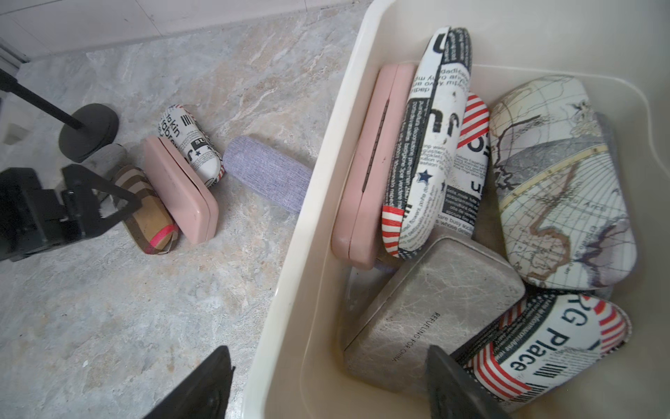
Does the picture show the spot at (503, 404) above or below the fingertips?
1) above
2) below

2)

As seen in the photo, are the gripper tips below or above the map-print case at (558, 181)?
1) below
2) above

1)

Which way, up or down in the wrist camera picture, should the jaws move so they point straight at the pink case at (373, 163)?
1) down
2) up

2)

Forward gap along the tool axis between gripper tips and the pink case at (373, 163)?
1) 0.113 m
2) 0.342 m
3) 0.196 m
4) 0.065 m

1)

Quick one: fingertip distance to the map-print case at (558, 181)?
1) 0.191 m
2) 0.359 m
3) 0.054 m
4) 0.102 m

1)

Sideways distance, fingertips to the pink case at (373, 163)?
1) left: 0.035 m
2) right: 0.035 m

2)

